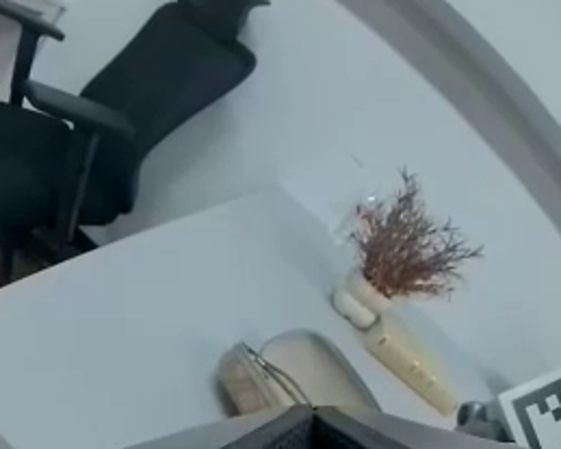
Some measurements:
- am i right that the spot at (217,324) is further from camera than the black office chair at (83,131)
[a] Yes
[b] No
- b
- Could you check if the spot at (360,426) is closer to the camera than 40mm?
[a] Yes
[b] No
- b
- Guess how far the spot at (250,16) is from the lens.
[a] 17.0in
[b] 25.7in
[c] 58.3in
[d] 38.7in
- d
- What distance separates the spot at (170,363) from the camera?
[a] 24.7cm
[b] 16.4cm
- a
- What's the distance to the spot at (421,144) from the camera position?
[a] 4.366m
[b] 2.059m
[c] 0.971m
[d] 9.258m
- c
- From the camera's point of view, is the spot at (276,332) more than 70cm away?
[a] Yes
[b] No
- b
